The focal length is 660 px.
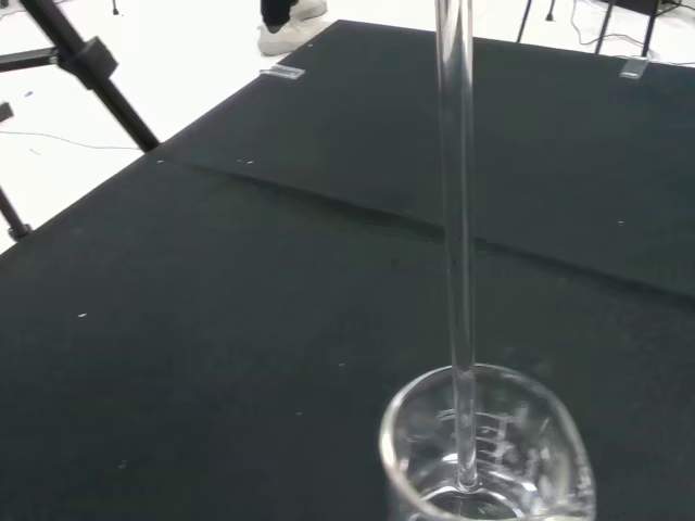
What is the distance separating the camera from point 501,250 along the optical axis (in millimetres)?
461

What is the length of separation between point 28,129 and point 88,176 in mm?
420

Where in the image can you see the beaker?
(487, 449)

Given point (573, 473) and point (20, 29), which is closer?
point (573, 473)

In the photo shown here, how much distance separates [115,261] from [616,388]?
13.46 inches

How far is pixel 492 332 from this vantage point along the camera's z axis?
0.404 m

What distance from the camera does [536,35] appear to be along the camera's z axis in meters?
2.462

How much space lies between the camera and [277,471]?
0.342m

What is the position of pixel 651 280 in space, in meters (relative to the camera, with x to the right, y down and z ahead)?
(0.192, 0.012, 0.429)

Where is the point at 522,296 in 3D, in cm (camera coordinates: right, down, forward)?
(11.0, 2.3, 42.5)

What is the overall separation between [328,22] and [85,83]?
2.229 meters

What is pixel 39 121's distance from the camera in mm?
2235

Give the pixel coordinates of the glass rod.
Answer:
(458,216)

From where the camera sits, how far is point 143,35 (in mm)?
2755

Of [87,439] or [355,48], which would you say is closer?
[87,439]

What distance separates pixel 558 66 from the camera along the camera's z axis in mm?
667

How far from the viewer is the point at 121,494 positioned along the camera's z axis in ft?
1.110

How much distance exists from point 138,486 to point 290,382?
0.096 metres

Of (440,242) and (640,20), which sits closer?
(440,242)
